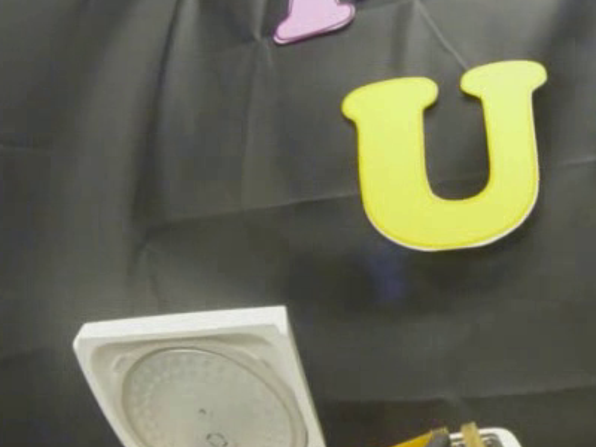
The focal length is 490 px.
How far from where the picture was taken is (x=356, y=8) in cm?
92.5

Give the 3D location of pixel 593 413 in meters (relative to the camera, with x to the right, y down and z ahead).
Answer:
(0.463, 0.384, 0.637)

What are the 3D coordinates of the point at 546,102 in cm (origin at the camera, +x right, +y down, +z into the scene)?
(40.4, -24.1, 70.2)

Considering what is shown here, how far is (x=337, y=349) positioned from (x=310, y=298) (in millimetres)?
119

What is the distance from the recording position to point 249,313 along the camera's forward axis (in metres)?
0.511

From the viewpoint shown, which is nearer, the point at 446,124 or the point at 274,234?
the point at 446,124

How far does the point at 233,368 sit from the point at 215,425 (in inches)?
3.76

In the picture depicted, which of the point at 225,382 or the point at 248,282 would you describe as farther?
the point at 248,282

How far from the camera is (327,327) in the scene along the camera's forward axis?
35.68 inches

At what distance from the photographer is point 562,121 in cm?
68.5

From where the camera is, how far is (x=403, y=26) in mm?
864

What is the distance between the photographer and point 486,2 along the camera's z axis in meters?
0.773

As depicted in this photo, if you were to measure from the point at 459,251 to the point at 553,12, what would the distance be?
1.732 feet

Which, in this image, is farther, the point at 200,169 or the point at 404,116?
the point at 200,169

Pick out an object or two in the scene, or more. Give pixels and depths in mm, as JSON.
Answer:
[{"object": "rice cooker", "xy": [201, 417], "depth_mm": 524}]

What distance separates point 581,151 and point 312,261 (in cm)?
54.6

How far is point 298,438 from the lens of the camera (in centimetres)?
52.1

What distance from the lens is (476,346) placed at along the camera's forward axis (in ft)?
2.475
